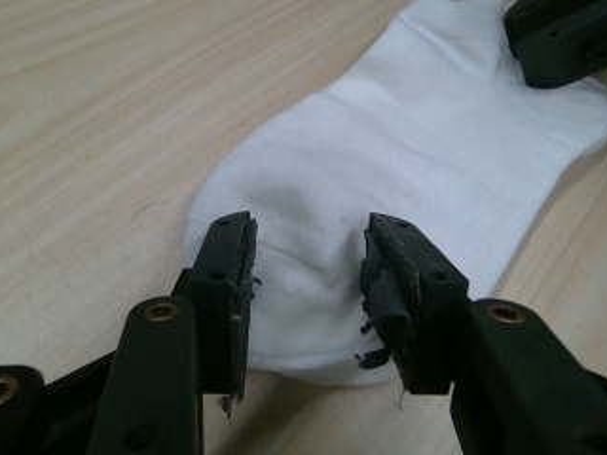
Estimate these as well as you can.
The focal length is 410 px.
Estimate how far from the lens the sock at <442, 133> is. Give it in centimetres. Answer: The camera is 14.3 centimetres from the sock at <442, 133>.
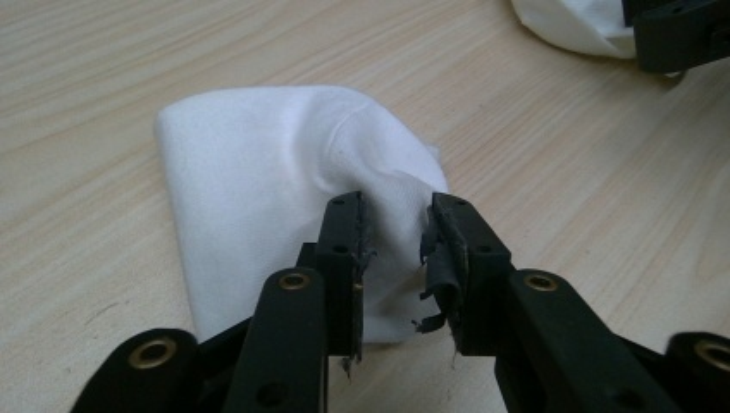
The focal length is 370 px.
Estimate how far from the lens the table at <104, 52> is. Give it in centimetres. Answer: The camera is 15.4 centimetres from the table at <104, 52>.
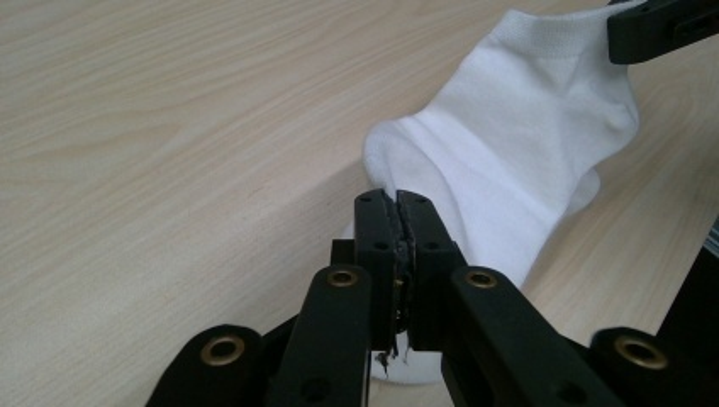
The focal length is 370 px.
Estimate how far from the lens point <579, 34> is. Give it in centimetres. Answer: The camera is 15.8 centimetres from point <579, 34>.
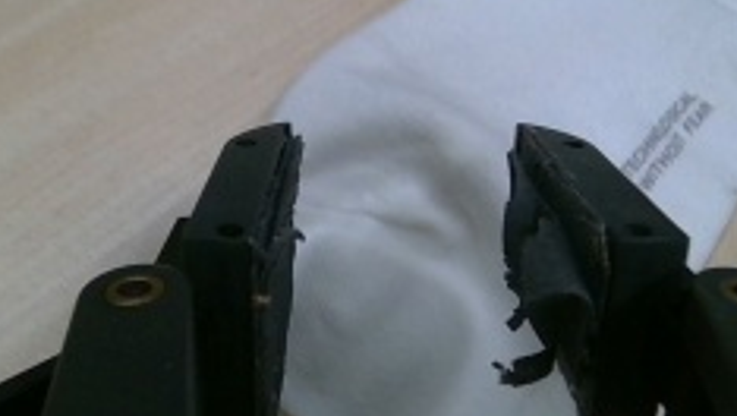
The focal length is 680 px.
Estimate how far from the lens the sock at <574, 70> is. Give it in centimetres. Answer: The camera is 15.0 centimetres from the sock at <574, 70>.
